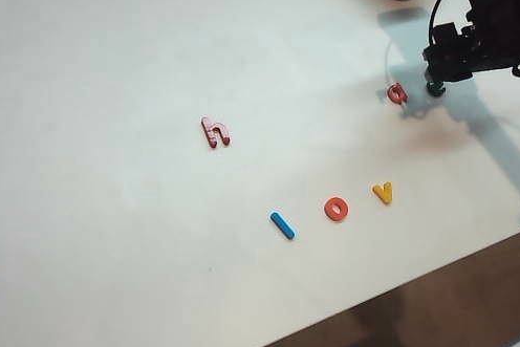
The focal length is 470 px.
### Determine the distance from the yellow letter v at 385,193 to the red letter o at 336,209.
~6.2 cm.

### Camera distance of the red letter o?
~49.7 cm.

